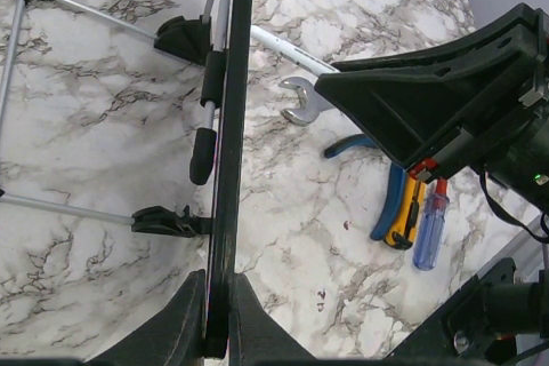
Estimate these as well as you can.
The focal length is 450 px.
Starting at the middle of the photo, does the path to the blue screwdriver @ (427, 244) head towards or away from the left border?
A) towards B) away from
B)
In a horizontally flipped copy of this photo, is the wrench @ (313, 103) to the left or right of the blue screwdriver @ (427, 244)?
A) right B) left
A)
